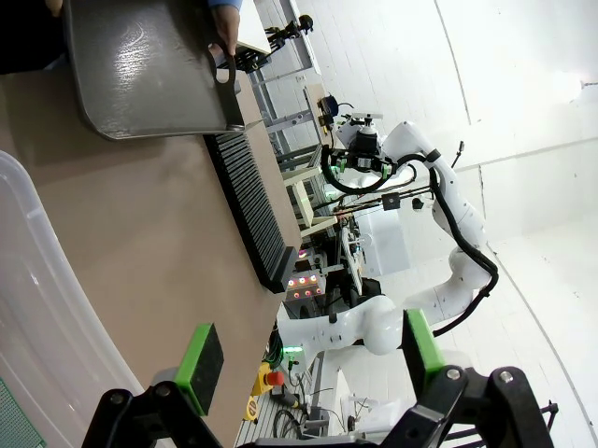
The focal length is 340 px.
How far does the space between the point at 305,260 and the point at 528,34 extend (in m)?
4.110

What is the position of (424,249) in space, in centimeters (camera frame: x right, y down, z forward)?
(187.5, 30.7, 481.0)

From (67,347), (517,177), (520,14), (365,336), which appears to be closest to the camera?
(67,347)

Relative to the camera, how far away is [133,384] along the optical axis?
213 mm

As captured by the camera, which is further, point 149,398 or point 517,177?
point 517,177

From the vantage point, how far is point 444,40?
346.2 centimetres

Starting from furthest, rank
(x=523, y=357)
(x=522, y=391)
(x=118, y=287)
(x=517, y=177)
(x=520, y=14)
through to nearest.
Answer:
(x=517, y=177), (x=520, y=14), (x=523, y=357), (x=118, y=287), (x=522, y=391)

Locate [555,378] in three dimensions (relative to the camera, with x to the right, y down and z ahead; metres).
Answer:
(2.377, 1.384, 2.267)

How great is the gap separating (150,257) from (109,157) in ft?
0.463

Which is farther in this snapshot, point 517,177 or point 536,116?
point 517,177

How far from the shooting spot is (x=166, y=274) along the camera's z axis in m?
0.443

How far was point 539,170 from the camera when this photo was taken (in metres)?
4.029

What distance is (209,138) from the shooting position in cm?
64.2

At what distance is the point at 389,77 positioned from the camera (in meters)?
3.796

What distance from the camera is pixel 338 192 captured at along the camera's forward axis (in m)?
2.611

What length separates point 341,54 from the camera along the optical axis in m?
3.738

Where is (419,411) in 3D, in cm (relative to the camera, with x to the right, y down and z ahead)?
(3.4, 5.1, 8.1)

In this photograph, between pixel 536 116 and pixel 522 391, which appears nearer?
pixel 522 391

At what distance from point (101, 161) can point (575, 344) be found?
12.733 feet

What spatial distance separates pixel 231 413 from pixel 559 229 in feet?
18.726

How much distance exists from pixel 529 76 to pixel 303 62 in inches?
119.16

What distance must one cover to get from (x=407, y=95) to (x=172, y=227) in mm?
4080

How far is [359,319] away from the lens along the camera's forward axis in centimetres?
102.4
